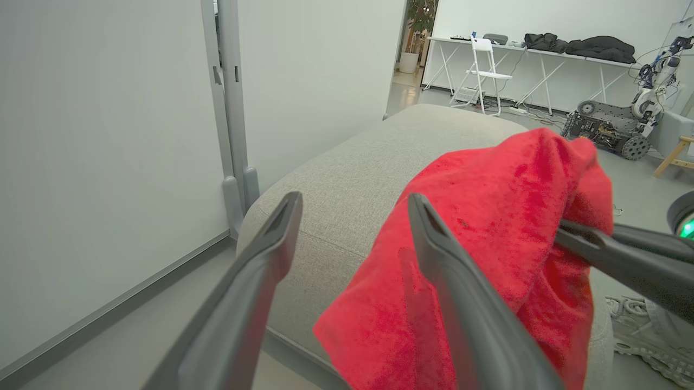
### How far away from the viewer does the garment located at (499, 216) sit? Use centimeters. Leave out the unit.
11.6

### Estimate the distance from the camera to the point at (449, 63). Use centimeters. Leave out the unit.
397.1

### Estimate how far from the lens the point at (609, 145) is. Use centimeters. Leave out the unit.
249.0

### Along the viewing direction, how far away is the point at (199, 47)? Use centimeters. Leave out the unit.
51.0

### Which is nearer to the camera, would you say: the point at (254, 255) or the point at (579, 265)?
point at (254, 255)

